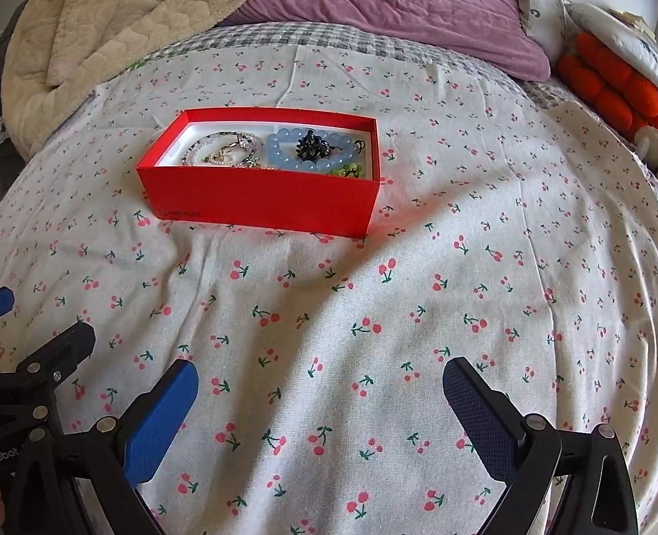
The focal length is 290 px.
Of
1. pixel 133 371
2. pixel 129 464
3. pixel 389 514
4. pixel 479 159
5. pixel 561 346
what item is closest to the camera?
pixel 129 464

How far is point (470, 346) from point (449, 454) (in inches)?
2.90

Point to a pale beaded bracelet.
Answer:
(220, 151)

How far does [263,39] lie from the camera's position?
0.37 m

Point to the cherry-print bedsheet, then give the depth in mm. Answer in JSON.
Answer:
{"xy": [415, 299], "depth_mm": 198}

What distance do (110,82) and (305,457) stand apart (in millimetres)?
660

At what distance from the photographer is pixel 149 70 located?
35.1 centimetres

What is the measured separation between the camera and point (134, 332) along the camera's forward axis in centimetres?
17.0

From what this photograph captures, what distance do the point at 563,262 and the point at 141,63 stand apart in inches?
27.70

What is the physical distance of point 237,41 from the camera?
371 mm

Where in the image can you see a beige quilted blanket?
[129, 13]

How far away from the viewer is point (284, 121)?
0.777 feet

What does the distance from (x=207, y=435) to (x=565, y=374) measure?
0.26 metres

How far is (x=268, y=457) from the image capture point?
0.427 ft

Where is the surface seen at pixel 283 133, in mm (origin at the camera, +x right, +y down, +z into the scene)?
(-38, -114, 228)

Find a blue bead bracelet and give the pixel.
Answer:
(282, 151)

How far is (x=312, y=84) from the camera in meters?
0.35

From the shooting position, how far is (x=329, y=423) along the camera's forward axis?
0.15 meters

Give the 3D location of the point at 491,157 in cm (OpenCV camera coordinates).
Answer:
(19.6, -13.4, 29.8)

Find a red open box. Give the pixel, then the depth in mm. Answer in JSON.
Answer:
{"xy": [263, 199], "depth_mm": 198}

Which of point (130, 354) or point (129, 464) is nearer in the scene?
point (129, 464)

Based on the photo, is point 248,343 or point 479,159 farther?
point 479,159

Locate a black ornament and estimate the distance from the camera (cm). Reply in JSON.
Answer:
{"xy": [313, 144], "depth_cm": 20.9}
